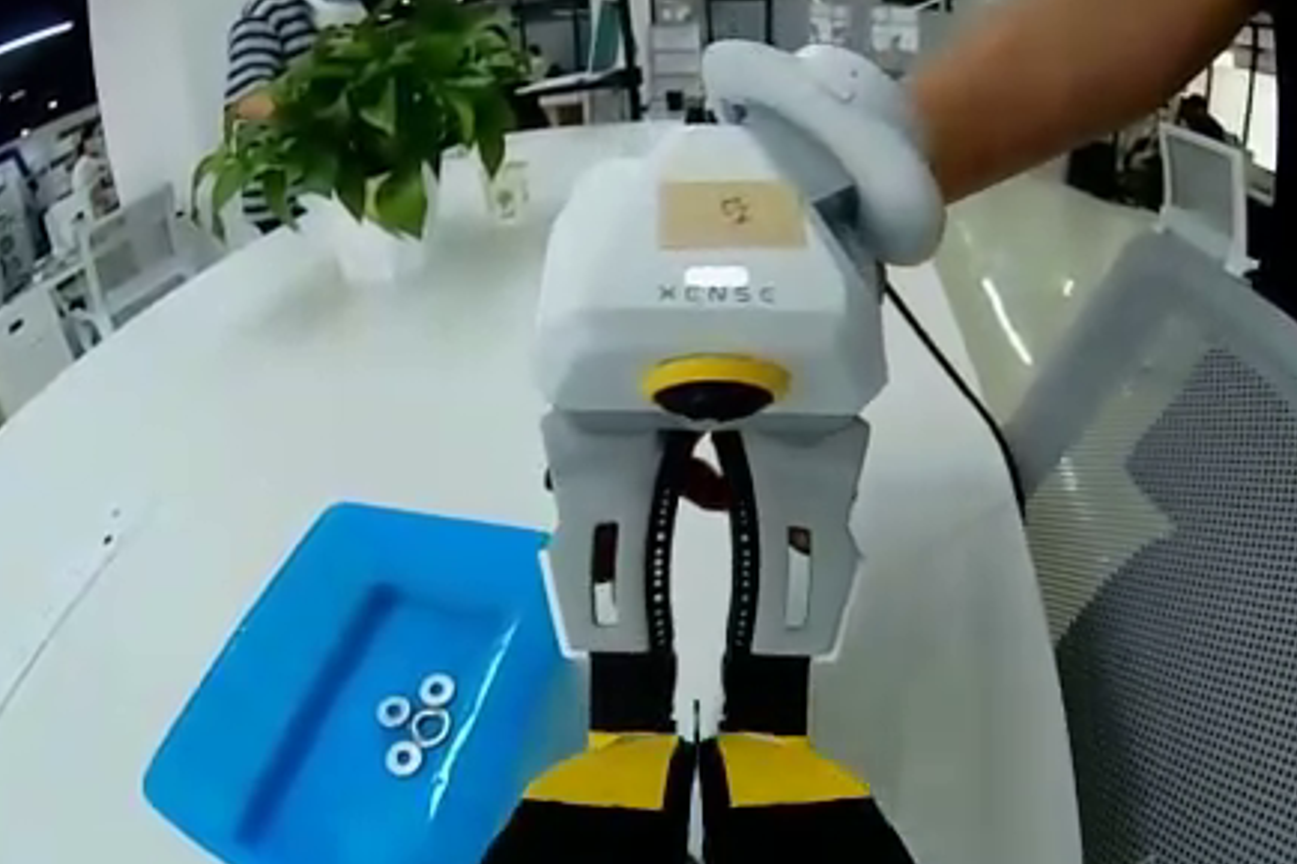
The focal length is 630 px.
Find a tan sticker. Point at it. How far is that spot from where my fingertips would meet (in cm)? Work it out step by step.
Where the fingertips would meet: pixel (709, 745), depth ≈ 11.6 cm
Tan sticker: pixel (736, 213), depth ≈ 10.3 cm
Forward = object depth - fingertip depth = 10.3 - 11.6 = -1.3 cm
Right of the fingertips ≈ 0.4 cm
Down from the fingertips ≈ -9.9 cm
Total distance = sqrt(forward^2 + right^2 + down^2) = sqrt((-1.3)^2 + 0.4^2 + (-9.9)^2) = 10.0 cm
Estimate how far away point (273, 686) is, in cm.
21.1
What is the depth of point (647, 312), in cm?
10.0
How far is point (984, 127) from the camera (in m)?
0.195
